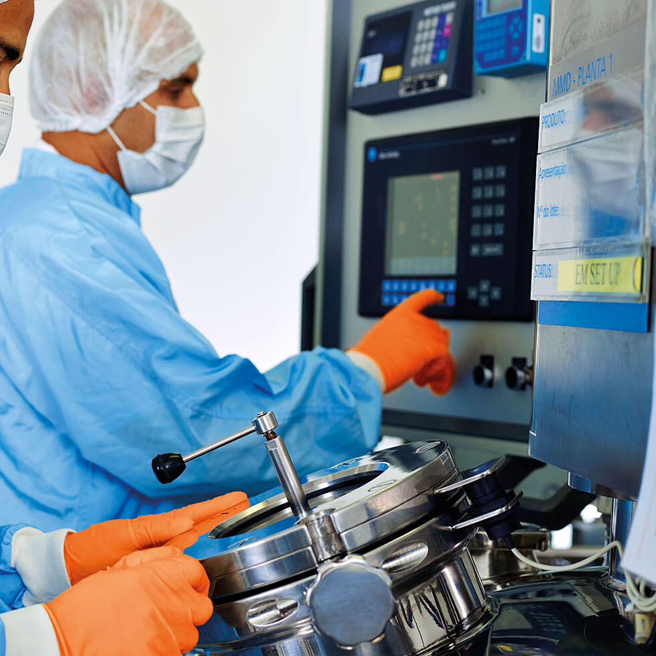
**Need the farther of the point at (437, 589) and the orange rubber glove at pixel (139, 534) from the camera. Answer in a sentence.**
The orange rubber glove at pixel (139, 534) is more distant.

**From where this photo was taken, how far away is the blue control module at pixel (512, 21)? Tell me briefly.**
About 5.6 feet from the camera.

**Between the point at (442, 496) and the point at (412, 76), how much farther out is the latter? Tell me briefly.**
2.9 feet, approximately.

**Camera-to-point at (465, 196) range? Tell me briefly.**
Around 6.1 feet.

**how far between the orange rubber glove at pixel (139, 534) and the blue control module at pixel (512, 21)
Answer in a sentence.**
They're about 2.8 feet apart.

